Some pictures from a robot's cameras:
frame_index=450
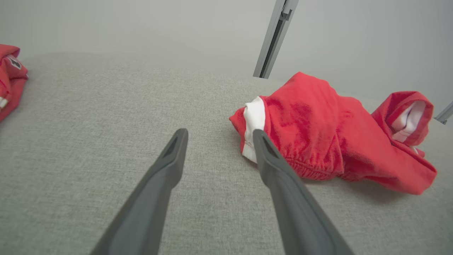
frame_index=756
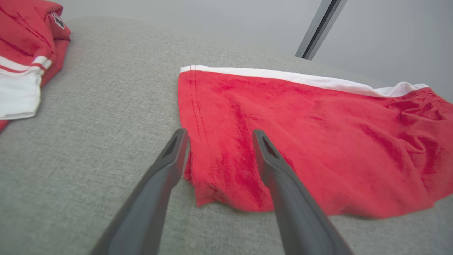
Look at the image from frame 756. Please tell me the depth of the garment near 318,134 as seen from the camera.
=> 0.168 metres.
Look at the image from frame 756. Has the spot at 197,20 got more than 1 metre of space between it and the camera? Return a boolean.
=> False
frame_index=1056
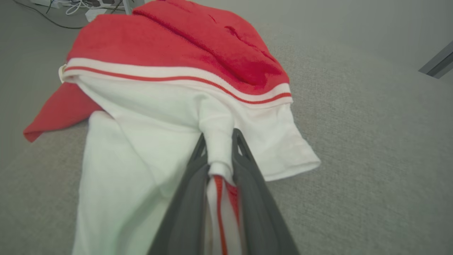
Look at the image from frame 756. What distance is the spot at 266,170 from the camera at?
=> 0.081 metres.
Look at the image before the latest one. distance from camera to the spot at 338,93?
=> 0.219 metres.
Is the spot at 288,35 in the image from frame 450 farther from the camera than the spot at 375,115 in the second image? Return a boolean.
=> True
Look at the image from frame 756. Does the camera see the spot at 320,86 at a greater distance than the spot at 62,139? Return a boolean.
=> True
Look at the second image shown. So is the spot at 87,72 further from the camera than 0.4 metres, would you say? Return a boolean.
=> False
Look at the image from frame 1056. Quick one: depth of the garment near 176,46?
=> 0.145 metres.
